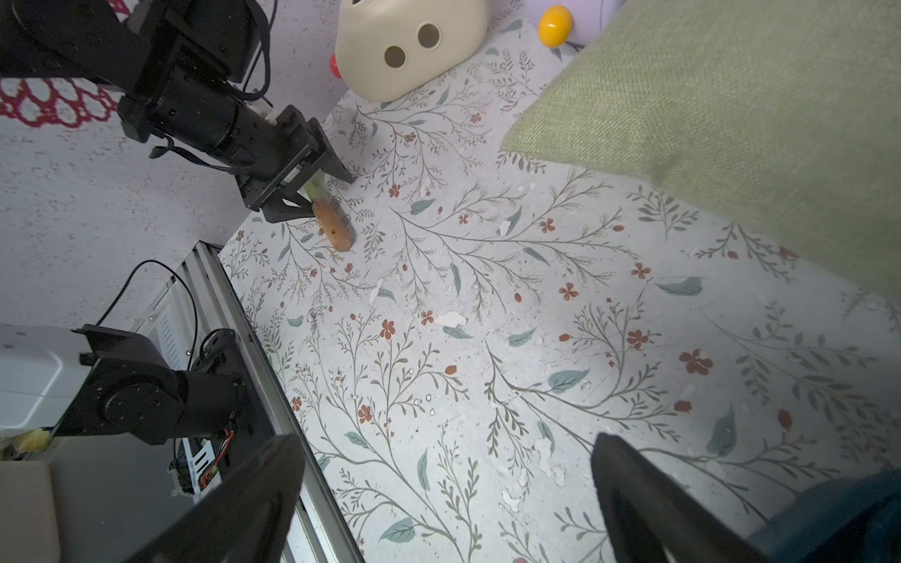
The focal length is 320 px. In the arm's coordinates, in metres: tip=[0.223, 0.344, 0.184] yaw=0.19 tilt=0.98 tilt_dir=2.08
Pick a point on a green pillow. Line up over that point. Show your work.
Green pillow: pixel (739, 102)
Where the gripper would land: (546, 445)
Gap right in the image ≈ 0.125 m
Gap up in the image ≈ 0.139 m
Image right, in the arm's axes = (cos(yaw), sin(yaw)) = (cos(0.19), sin(0.19)) = (0.982, 0.189)
Image up, in the arm's axes = (-sin(yaw), cos(yaw)) = (-0.189, 0.982)
Move = gap right * image right + gap up * image up = 0.125 * (0.982, 0.189) + 0.139 * (-0.189, 0.982) = (0.096, 0.160) m
Goal = tip + move = (0.223, 0.344) + (0.096, 0.160) = (0.319, 0.504) m
Length of the move = sqrt(0.096^2 + 0.160^2) = 0.187 m
Lined up already (within 0.02 m)? 0.187 >= 0.02, so no
